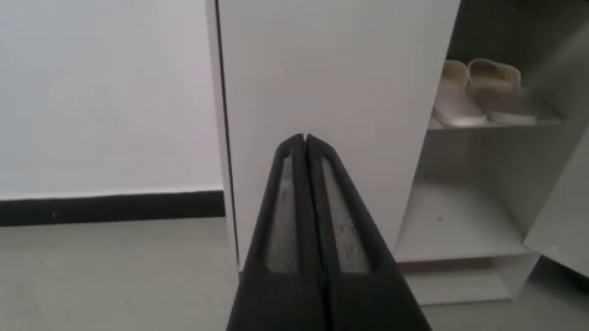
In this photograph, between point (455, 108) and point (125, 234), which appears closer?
point (455, 108)

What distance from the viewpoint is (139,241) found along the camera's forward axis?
972 millimetres

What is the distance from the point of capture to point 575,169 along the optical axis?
669mm

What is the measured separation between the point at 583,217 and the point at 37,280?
109.1cm

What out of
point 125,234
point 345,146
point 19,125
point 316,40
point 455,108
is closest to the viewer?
point 316,40

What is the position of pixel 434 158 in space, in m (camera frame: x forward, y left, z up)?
(0.995, -0.334, 0.018)

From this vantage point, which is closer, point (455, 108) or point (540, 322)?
point (455, 108)

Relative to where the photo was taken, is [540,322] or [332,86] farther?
[540,322]

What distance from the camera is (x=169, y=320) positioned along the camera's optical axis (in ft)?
2.70

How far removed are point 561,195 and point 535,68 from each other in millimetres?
240

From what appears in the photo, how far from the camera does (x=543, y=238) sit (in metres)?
0.76

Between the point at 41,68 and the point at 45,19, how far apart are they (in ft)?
0.34

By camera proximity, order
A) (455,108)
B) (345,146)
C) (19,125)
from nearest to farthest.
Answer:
(345,146) → (455,108) → (19,125)

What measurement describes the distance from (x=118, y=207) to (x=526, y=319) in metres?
0.95

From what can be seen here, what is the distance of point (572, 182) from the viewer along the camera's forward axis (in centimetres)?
68.2

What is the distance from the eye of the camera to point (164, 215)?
39.79 inches

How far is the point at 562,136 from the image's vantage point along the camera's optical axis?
0.71 m

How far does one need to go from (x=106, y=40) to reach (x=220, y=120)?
41.1cm

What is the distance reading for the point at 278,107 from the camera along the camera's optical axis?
528 millimetres

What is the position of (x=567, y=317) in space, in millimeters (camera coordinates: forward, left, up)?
(873, -565, -317)

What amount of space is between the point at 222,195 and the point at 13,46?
53.6cm

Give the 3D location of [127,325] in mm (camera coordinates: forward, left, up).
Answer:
(809, 342, -326)

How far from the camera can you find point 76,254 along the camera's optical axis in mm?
938
